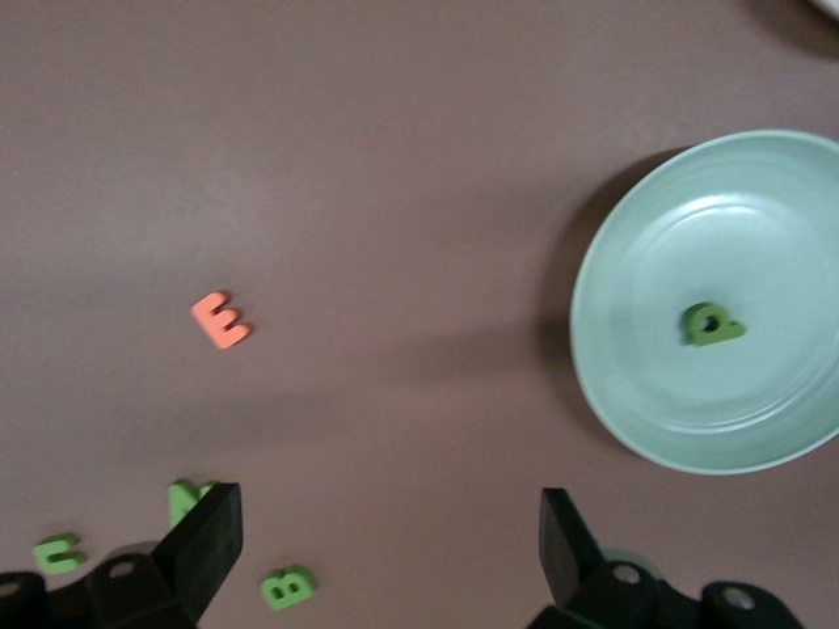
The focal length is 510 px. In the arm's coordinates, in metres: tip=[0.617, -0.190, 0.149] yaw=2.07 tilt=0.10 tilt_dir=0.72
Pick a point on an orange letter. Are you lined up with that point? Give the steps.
Orange letter: at (216, 321)
Spot straight below the gripper: (401, 374)
Gap right in the picture ≈ -0.108 m
Gap up in the picture ≈ 0.037 m
Picture right, in the arm's axes = (cos(yaw), sin(yaw)) = (cos(2.07), sin(2.07)) = (-0.479, 0.878)
Picture up, in the arm's axes = (-sin(yaw), cos(yaw)) = (-0.878, -0.479)
Move = gap right * picture right + gap up * picture up = -0.108 * (-0.479, 0.878) + 0.037 * (-0.878, -0.479) = (0.019, -0.113) m
Goal = tip + move = (0.617, -0.190) + (0.019, -0.113) = (0.636, -0.303) m
Length of the move = sqrt(0.019^2 + (-0.113)^2) = 0.115 m
Lined up (within 0.02 m)? 0.115 >= 0.02, so no
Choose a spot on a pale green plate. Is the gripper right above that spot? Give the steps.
Pale green plate: at (729, 226)
Spot straight below the gripper: (401, 374)
Gap right in the picture ≈ 0.195 m
Gap up in the picture ≈ 0.088 m
Picture right, in the arm's axes = (cos(yaw), sin(yaw)) = (cos(2.07), sin(2.07)) = (-0.479, 0.878)
Picture up, in the arm's axes = (-sin(yaw), cos(yaw)) = (-0.878, -0.479)
Move = gap right * picture right + gap up * picture up = 0.195 * (-0.479, 0.878) + 0.088 * (-0.878, -0.479) = (-0.171, 0.129) m
Goal = tip + move = (0.617, -0.190) + (-0.171, 0.129) = (0.446, -0.061) m
Length of the move = sqrt((-0.171)^2 + 0.129^2) = 0.214 m
Lined up (within 0.02 m)? 0.214 >= 0.02, so no
